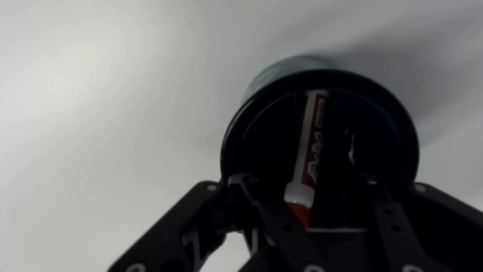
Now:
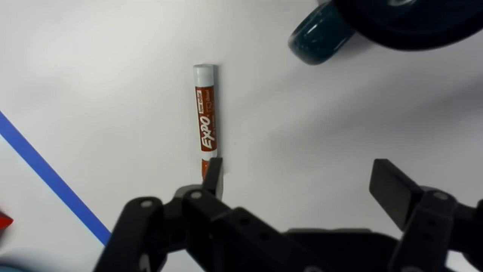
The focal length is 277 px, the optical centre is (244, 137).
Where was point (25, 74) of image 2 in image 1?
out of view
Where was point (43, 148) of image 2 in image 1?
out of view
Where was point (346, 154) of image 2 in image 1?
hidden
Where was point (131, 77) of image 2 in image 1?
[74, 197]
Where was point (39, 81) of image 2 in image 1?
out of view
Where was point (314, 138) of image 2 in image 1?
hidden
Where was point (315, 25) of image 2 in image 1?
hidden
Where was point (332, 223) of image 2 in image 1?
out of view
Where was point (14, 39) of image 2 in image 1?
out of view
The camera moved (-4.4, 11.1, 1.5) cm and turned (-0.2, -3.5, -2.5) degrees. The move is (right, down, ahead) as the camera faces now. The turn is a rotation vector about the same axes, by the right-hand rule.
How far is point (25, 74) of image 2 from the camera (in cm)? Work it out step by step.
Same point in image 1: out of view, so can't triangulate
Depth: about 28.4 cm
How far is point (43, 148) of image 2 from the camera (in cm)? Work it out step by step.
Same point in image 1: out of view, so can't triangulate
Depth: about 31.8 cm
